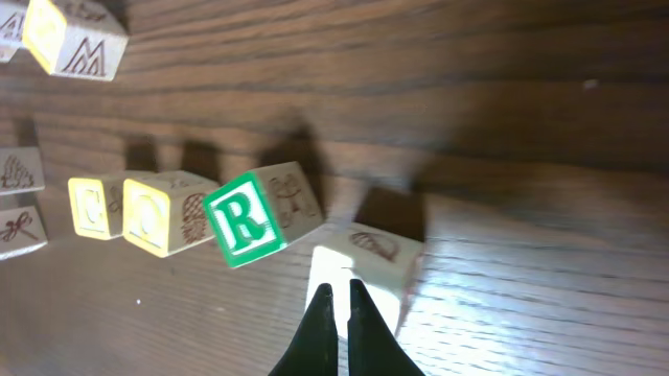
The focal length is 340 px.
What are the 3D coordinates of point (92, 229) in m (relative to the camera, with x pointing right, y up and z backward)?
(-0.120, -0.022, -0.169)

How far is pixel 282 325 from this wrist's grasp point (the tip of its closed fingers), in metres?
0.08

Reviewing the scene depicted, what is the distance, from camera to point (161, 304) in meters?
0.20

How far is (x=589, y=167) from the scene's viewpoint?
100mm

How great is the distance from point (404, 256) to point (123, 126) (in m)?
0.17

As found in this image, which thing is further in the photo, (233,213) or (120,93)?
(120,93)

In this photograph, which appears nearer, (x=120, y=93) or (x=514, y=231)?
(x=514, y=231)

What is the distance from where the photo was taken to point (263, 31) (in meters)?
0.14

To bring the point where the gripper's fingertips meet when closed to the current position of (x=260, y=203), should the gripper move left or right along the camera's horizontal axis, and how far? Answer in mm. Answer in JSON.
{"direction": "left", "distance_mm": 24}

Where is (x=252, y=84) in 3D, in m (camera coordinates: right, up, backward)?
(-0.034, 0.045, -0.148)

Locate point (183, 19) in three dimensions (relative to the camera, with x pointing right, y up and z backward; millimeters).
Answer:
(-70, 79, -160)

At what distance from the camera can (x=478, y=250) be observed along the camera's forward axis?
0.12m

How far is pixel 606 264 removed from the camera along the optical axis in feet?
0.33

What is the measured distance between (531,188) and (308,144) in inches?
3.23

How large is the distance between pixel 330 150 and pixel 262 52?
0.170 feet

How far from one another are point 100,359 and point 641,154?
1.074ft

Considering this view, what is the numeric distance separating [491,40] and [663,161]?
0.190 feet

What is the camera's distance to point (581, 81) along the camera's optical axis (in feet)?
0.32

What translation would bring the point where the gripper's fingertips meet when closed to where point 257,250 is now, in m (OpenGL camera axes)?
(-0.026, 0.012, -0.028)

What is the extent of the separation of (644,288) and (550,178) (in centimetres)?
4.1

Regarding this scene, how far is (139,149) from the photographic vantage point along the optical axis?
189 mm

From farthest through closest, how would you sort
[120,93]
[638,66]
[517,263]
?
[120,93], [517,263], [638,66]

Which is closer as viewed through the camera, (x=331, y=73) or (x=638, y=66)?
(x=638, y=66)

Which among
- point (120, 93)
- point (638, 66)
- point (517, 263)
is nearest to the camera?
point (638, 66)

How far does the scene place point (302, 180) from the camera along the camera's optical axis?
0.461ft

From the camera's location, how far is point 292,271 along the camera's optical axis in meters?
0.15

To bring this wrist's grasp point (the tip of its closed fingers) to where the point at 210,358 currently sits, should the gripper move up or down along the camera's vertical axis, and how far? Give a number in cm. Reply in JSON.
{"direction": "down", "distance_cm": 6.3}
